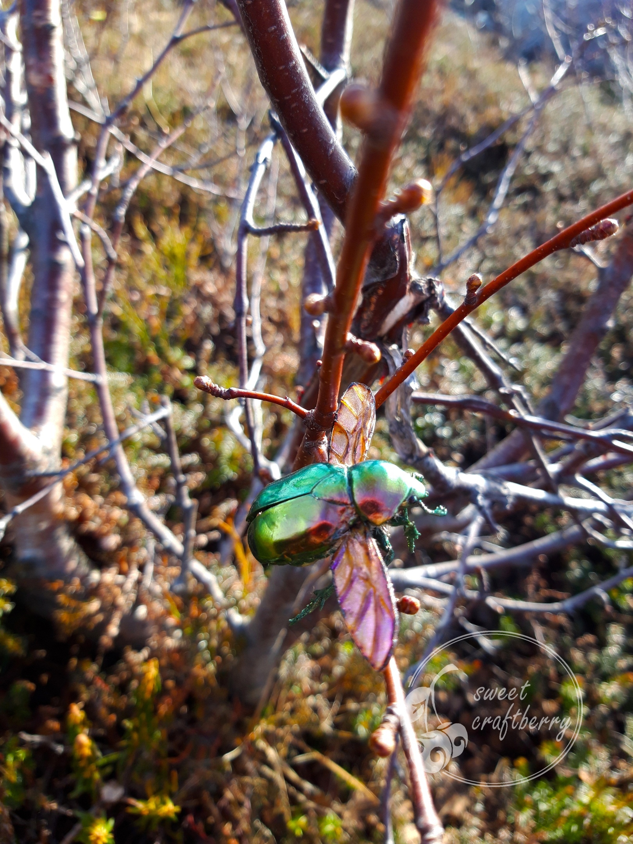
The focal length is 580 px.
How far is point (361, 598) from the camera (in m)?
0.083
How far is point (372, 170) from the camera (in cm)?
5.9
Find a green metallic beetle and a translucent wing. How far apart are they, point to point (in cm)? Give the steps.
Green metallic beetle: pixel (343, 523), depth ~ 8.5 cm
Translucent wing: pixel (365, 598), depth ~ 8.2 cm
Difference across the image ~ 1.1 cm
Depth difference = 8.5 - 8.2 = 0.3 cm
Straight-line distance = sqrt(difference across the image**2 + depth difference**2) = sqrt(1.1**2 + 0.3**2) = 1.1 cm
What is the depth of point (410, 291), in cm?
11.5
